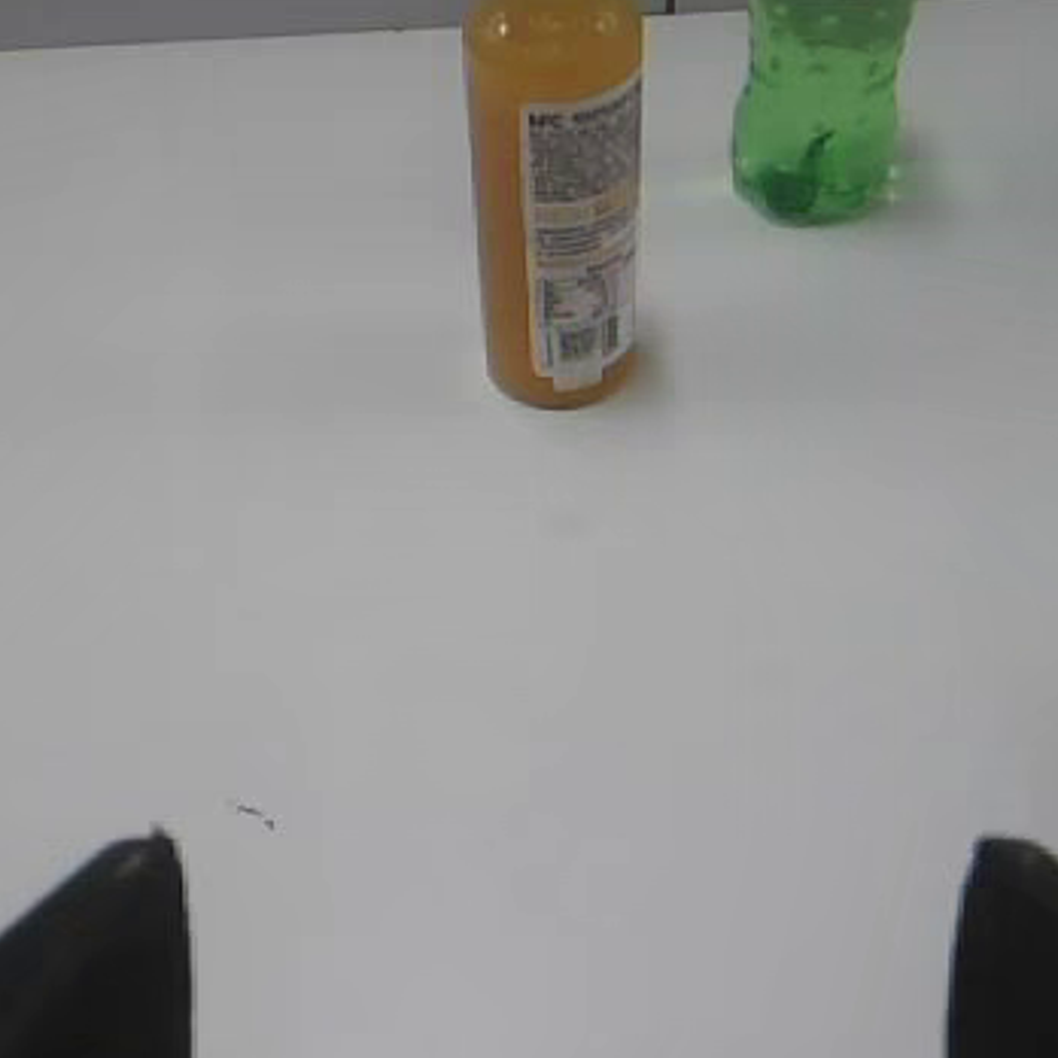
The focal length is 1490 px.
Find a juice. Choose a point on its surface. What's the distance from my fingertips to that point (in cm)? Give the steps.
Where the fingertips would meet: at (565, 956), depth ≈ 12.0 cm
Juice: at (831, 50), depth ≈ 52.3 cm
Forward = object depth - fingertip depth = 52.3 - 12.0 = 40.3 cm
Right of the fingertips ≈ 10.0 cm
Down from the fingertips ≈ -20.8 cm
Distance = √(forward² + right² + down²) = √(40.3² + 10.0² + (-20.8)²) = 46.4 cm
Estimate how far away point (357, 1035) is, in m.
0.358
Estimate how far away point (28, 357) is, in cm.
52.5
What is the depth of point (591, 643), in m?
0.438
